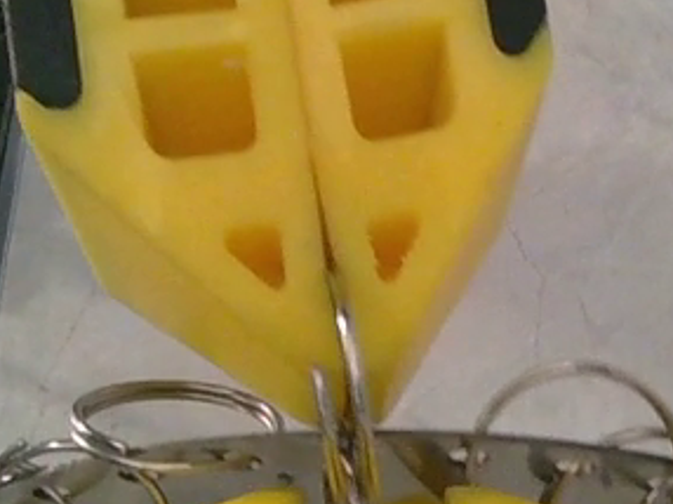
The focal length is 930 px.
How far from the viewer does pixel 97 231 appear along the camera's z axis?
8.7 centimetres

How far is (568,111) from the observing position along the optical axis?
453mm

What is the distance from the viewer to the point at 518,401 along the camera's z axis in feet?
1.177

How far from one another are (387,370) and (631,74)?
0.421 metres

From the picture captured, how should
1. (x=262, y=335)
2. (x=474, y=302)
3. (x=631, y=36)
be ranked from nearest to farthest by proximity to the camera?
(x=262, y=335), (x=474, y=302), (x=631, y=36)

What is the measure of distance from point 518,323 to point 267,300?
31.1 centimetres

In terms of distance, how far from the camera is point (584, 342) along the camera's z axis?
0.373 m

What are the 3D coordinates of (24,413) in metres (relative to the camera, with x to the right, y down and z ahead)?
(-0.123, 0.063, 0.374)

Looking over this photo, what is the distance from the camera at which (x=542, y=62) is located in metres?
0.086

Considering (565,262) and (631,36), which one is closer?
(565,262)

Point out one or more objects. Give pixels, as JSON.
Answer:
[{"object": "small metal split ring", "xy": [347, 387]}, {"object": "keyring", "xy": [587, 451]}]

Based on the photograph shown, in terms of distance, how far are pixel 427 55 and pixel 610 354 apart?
0.304m

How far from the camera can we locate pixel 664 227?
15.92 inches

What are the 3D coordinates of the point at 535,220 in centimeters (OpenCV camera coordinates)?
(8.9, -1.5, 41.3)

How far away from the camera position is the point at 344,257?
8.2cm

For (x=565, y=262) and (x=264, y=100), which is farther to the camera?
(x=565, y=262)

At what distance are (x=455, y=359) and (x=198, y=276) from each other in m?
0.301

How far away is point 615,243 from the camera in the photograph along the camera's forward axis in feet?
1.316
